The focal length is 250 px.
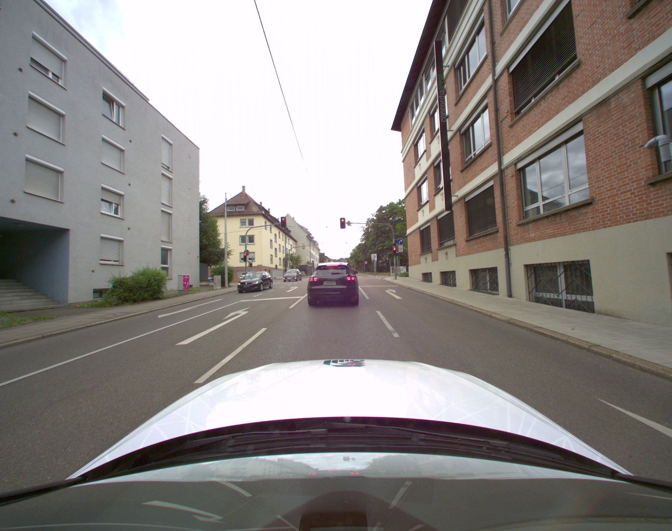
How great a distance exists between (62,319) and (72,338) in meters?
3.52

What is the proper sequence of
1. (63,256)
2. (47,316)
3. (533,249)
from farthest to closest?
(63,256) → (47,316) → (533,249)

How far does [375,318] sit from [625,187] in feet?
21.4

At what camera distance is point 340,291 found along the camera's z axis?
902 cm

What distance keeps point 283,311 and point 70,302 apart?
11.4 meters

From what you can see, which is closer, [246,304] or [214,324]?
[214,324]

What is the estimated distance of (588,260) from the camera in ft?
21.7

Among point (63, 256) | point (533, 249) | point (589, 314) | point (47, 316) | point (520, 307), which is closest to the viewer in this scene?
point (589, 314)

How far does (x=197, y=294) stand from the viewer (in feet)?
53.8

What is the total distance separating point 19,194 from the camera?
10191 mm

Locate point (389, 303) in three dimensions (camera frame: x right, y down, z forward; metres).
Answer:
(1.91, 1.54, 9.90)

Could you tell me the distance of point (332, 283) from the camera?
907cm

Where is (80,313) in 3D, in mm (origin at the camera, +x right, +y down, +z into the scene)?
(-10412, 1966, 10049)

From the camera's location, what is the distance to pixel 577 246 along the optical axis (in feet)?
22.6

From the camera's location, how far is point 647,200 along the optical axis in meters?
5.31

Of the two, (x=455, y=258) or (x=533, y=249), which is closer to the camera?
(x=533, y=249)

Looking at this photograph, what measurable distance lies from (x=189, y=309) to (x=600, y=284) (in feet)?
45.5

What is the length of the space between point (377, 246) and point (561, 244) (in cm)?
3952

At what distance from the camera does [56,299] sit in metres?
11.9

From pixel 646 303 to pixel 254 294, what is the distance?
628 inches

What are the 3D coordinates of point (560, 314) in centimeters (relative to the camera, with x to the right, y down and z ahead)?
(568, 129, 650)

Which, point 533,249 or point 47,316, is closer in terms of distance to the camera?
point 533,249

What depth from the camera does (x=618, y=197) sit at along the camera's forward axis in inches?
231
